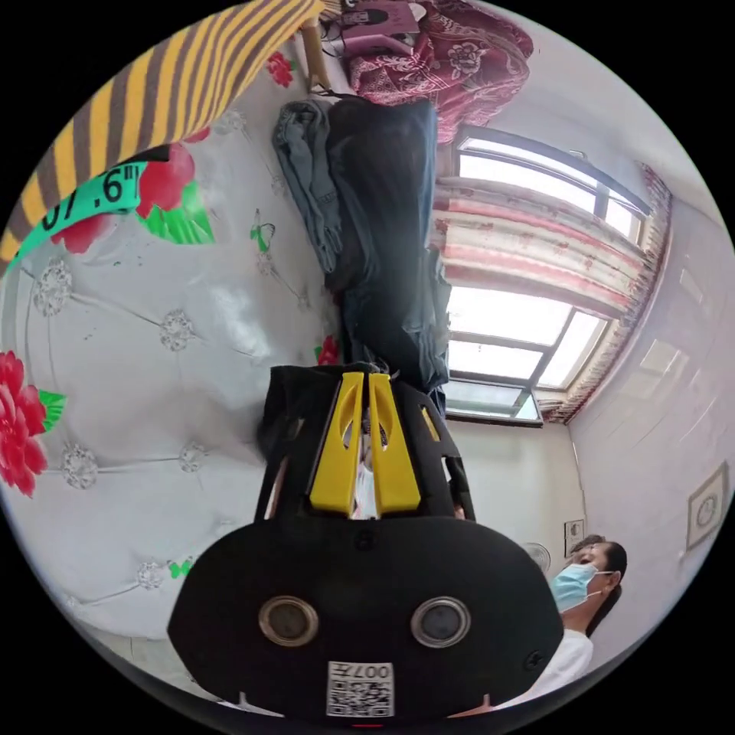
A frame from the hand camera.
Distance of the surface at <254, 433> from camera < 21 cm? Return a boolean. false
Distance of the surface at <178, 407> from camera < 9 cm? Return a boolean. false
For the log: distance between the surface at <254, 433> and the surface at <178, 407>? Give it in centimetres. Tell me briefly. Measured point to point, the surface at <254, 433> and the surface at <178, 407> are 16.3 cm apart.
